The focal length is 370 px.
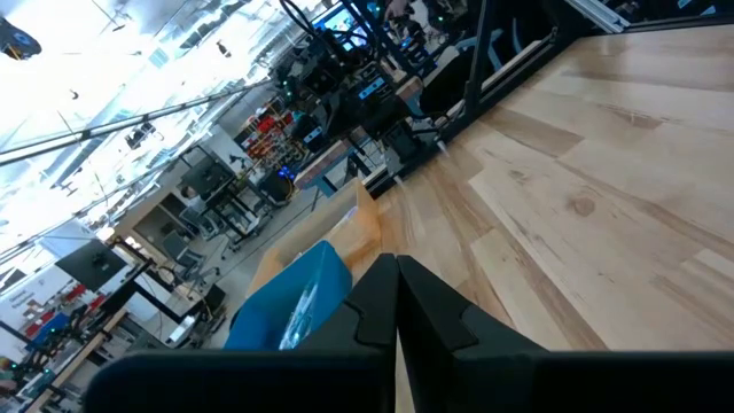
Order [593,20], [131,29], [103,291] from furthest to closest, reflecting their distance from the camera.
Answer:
[131,29], [103,291], [593,20]

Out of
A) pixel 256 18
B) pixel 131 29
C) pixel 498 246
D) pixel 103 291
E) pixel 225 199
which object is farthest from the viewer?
pixel 225 199

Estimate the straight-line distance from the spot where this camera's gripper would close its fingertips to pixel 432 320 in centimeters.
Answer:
3.8

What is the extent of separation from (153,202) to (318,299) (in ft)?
16.989

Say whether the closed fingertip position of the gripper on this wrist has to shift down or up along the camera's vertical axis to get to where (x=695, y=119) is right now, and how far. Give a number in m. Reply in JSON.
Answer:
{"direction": "up", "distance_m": 0.099}

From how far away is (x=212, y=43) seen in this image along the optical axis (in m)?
4.547

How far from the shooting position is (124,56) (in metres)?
4.207

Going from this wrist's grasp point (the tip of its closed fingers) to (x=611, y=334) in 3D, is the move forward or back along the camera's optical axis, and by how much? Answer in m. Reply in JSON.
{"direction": "forward", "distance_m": 0.130}

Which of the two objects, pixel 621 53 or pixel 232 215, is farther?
pixel 232 215

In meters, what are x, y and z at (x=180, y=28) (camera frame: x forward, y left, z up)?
(4.358, 2.233, 2.152)

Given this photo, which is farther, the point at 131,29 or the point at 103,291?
the point at 131,29

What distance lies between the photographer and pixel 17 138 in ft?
11.723

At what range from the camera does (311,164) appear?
187.2 cm

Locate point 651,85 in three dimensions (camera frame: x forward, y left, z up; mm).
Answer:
(409, -315, 139)

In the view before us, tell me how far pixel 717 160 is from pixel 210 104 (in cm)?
527.1

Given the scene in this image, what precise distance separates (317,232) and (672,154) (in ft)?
1.984

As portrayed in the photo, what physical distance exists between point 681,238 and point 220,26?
5241mm

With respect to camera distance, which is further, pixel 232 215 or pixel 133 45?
pixel 232 215

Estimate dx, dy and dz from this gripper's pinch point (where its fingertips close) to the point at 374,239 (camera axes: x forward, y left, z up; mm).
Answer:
(491, 2, -28)

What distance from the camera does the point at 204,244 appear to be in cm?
526.2

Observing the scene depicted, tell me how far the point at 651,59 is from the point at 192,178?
17.253 ft

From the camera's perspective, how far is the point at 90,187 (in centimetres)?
445.8

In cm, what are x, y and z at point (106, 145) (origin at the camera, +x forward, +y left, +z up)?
(444.5, 317.9, 78.2)

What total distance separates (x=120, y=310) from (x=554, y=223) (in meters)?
4.086

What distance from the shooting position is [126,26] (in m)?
4.088

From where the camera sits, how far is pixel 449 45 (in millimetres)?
1847

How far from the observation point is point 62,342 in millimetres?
3302
